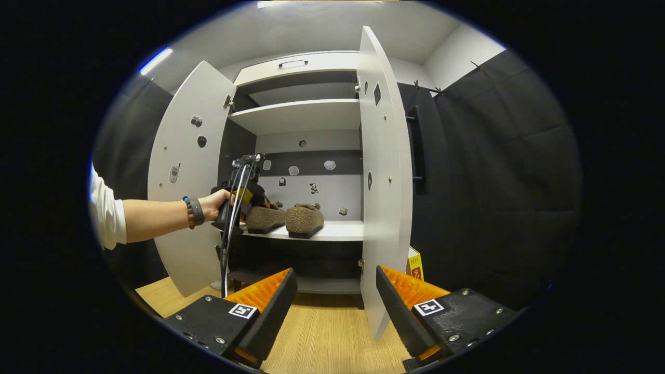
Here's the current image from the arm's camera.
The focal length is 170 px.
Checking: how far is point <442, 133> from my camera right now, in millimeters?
That's 803 mm.
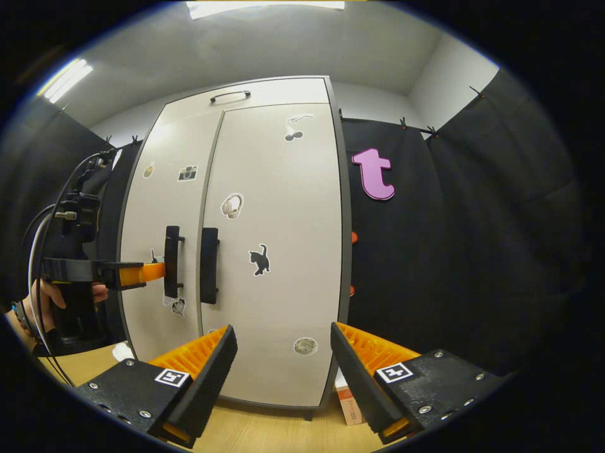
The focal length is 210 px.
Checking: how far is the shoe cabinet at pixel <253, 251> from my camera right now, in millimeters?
That's 323 mm.
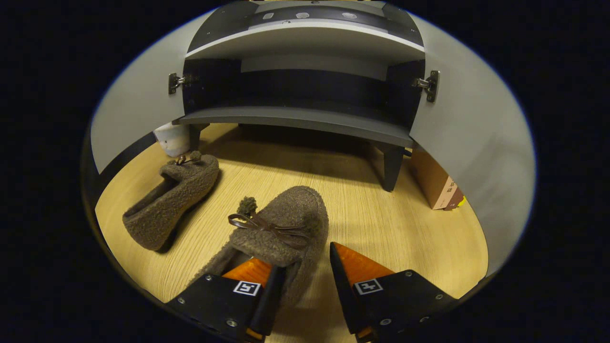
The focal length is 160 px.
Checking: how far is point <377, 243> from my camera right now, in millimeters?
That's 174 mm.
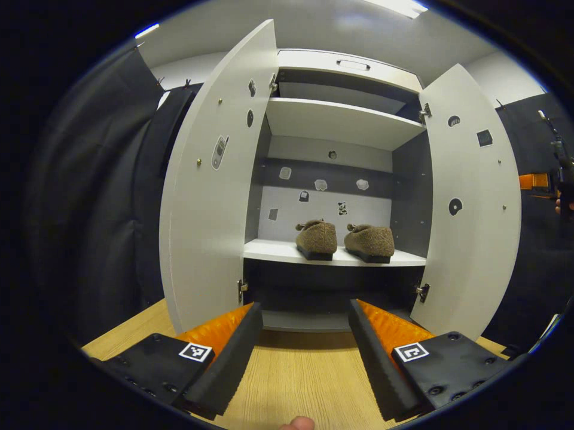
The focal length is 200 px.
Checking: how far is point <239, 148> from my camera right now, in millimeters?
That's 354 mm.
